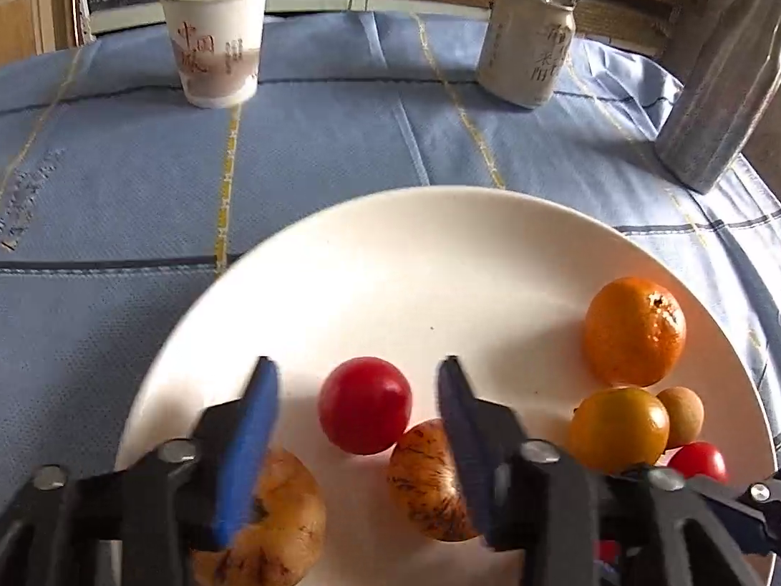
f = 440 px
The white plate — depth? 7.1 inches
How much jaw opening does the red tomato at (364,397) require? 1.1 inches
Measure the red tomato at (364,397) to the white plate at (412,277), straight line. 2.7 inches
